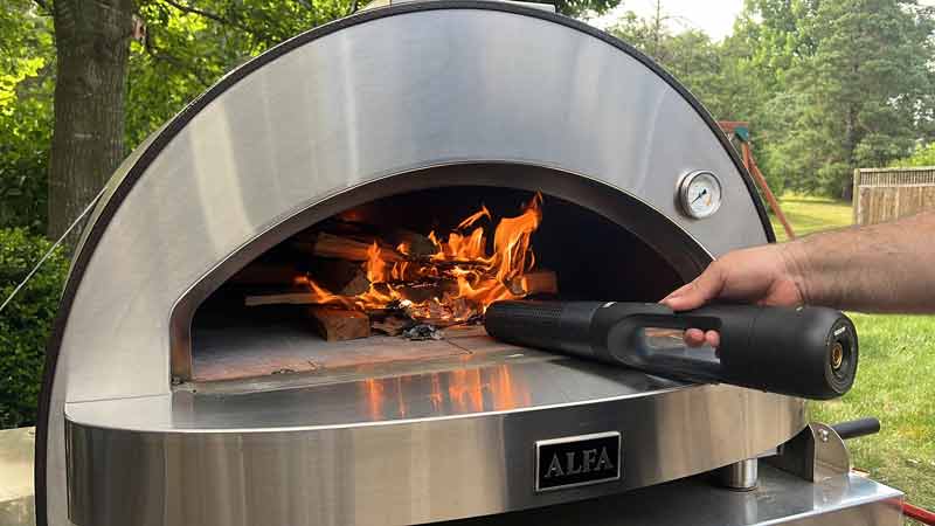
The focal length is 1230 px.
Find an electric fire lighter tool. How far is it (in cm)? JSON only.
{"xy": [738, 357], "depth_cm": 111.9}
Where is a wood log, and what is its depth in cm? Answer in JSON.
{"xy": [343, 248], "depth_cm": 153.6}
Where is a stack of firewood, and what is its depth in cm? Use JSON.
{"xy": [358, 290], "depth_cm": 153.1}
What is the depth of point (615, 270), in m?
1.58
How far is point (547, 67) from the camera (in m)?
1.31
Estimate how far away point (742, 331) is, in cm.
111.6
